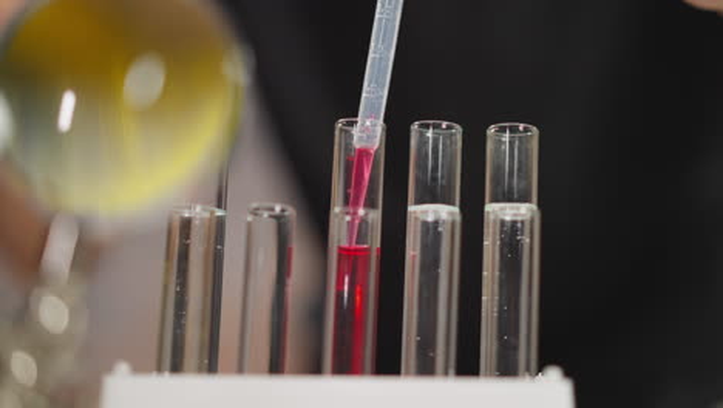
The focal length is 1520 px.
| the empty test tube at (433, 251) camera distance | 49 centimetres. |
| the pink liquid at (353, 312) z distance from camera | 49 centimetres. |
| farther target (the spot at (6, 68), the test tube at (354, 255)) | The test tube at (354, 255). |
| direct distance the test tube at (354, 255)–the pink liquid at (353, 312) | 2 centimetres. |
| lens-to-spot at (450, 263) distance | 49 centimetres. |
